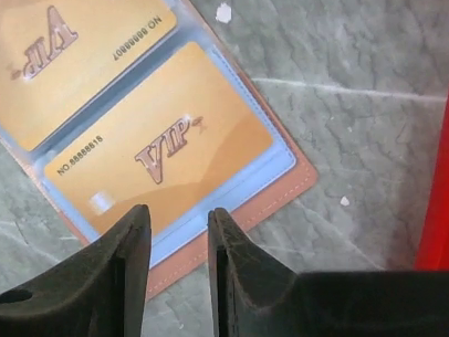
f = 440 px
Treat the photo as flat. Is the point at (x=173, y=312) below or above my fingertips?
below
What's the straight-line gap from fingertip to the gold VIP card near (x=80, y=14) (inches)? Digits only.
3.5
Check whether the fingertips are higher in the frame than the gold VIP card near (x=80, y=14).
no
